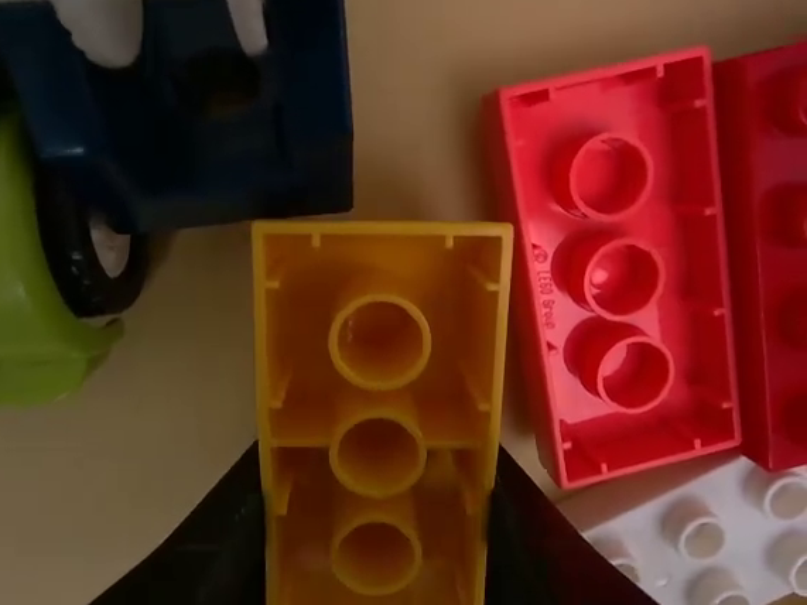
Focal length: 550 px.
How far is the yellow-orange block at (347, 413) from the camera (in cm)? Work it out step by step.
True size: about 3.2 cm
Opposite edges: (257, 413), (499, 413)
Size in pixels = 499 - 257 = 242 px
Distance from the camera = focal length * true size / size in pixels = 550 * 3.2 / 242 = 7.3 cm
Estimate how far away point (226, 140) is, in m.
0.068
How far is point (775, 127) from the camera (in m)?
0.078
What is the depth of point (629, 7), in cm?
8.8
